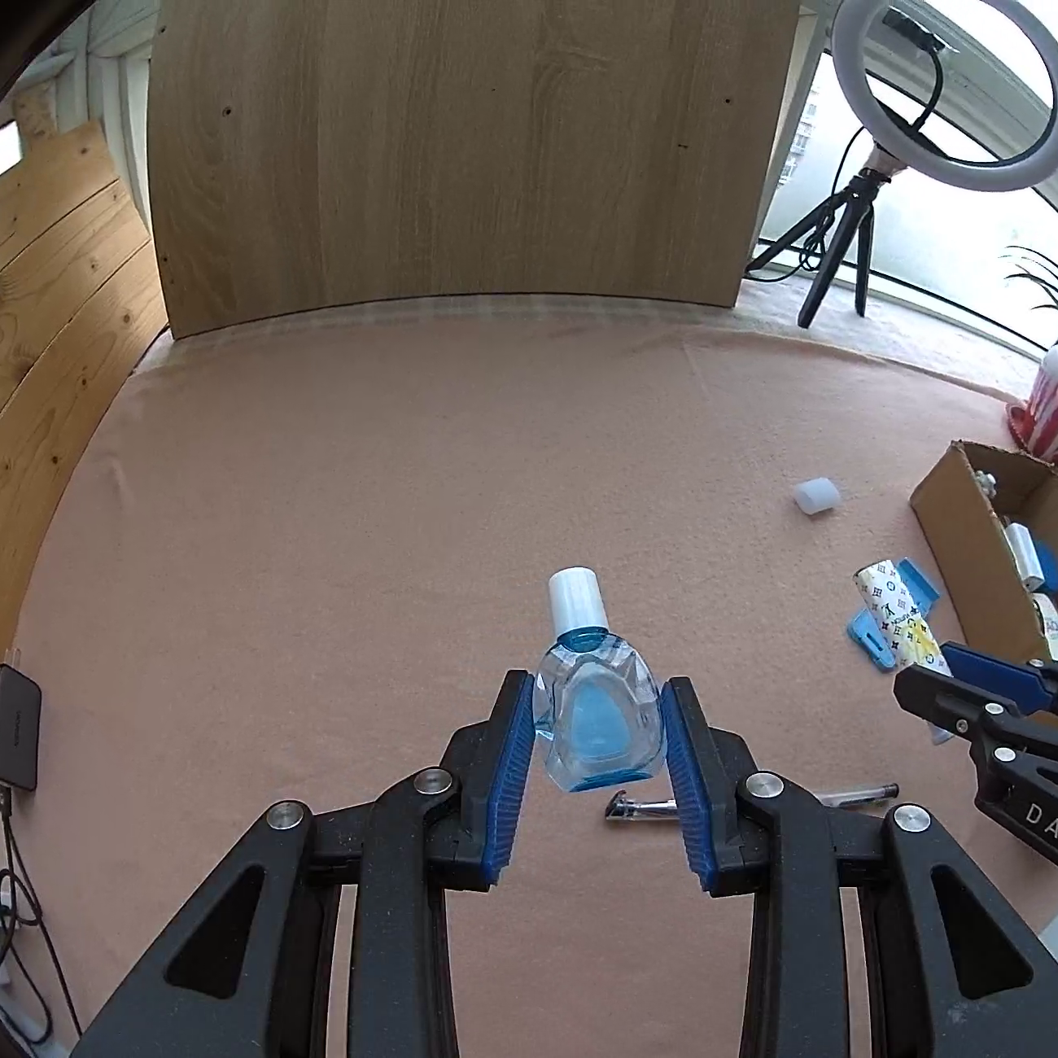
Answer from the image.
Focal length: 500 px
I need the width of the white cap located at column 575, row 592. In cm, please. Close to 1.2 cm.
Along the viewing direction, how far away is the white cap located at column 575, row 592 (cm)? Approximately 12.3 cm.
